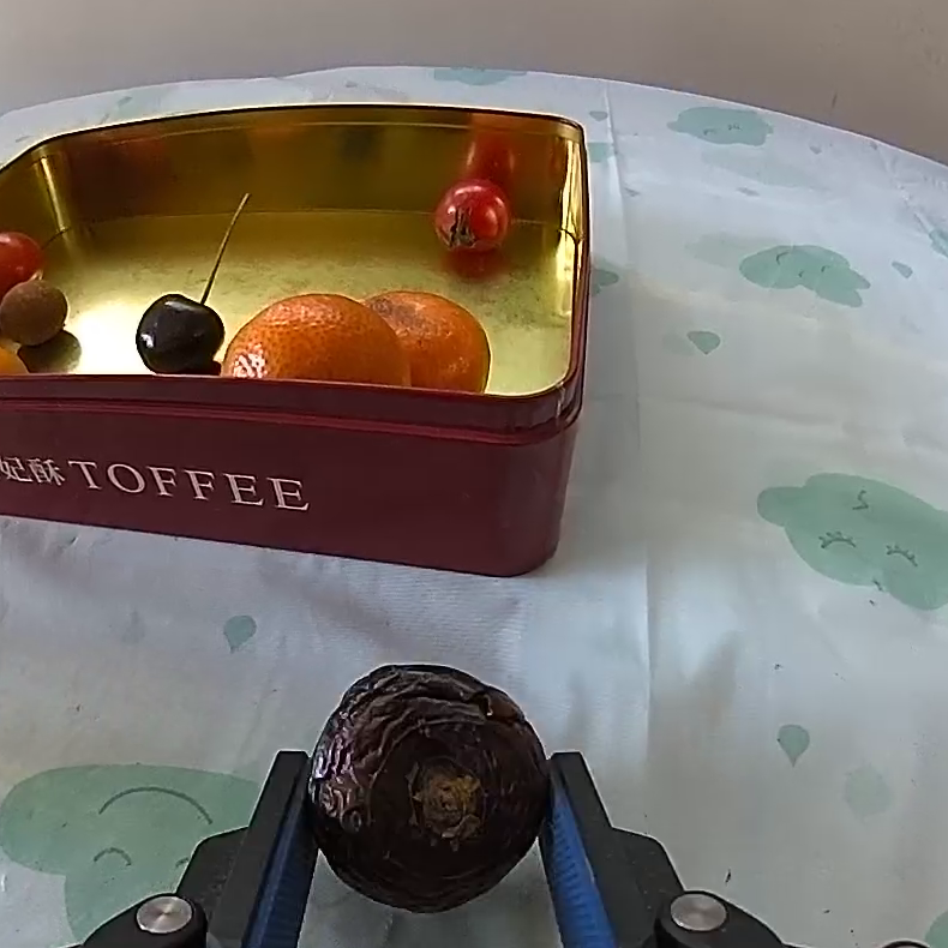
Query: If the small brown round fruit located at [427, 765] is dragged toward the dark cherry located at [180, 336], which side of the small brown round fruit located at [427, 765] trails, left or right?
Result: Right.
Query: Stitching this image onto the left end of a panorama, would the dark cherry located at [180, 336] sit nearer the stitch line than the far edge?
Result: No.
